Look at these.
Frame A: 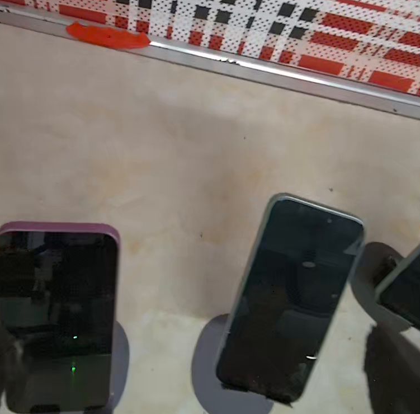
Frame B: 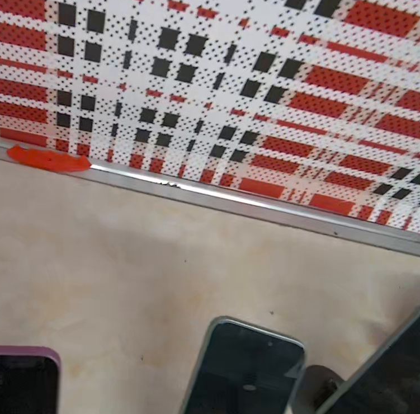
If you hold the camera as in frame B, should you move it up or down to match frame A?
down

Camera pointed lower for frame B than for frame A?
no

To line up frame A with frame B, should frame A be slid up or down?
down

